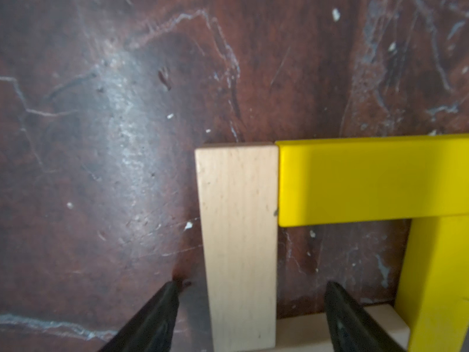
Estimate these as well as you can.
**Question:** side-to-side offset of the yellow block located at (347,180) from fingertips
Give it in inches.
**Answer:** right 1.4 in

**Question:** How far is the yellow block located at (347,180) from the tool's pointing line, up or down, in the wrist camera image? Give it in inches.
**Answer:** up 2.1 in

**Question:** The yellow block located at (347,180) is how far from the camera? Give it in inches.
**Answer:** 2.9 in

